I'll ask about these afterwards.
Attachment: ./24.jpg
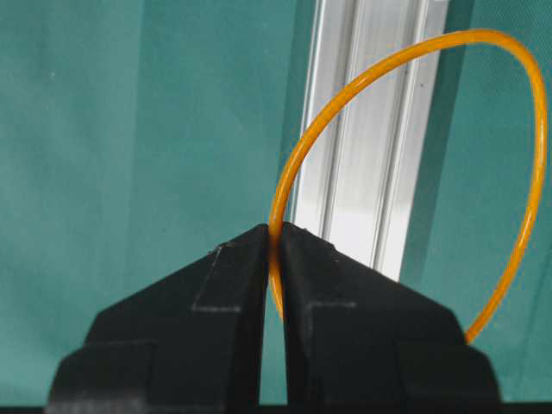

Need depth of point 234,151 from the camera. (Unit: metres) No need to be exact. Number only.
0.31
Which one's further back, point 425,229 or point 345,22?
point 425,229
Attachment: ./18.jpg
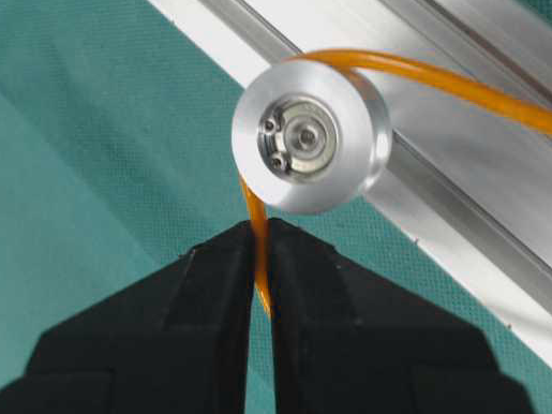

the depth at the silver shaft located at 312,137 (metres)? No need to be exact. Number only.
0.14
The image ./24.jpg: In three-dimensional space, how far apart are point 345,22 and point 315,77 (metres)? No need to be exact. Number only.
0.03
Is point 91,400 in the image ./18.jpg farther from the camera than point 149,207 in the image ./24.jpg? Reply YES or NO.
NO
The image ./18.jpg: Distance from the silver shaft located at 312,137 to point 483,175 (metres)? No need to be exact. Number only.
0.06
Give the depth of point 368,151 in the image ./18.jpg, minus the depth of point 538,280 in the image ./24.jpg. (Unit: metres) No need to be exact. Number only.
-0.21
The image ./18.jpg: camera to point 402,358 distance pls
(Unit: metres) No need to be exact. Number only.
0.08
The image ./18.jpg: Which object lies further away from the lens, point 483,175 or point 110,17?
point 110,17
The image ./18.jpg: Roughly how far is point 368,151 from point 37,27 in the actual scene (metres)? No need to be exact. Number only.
0.17
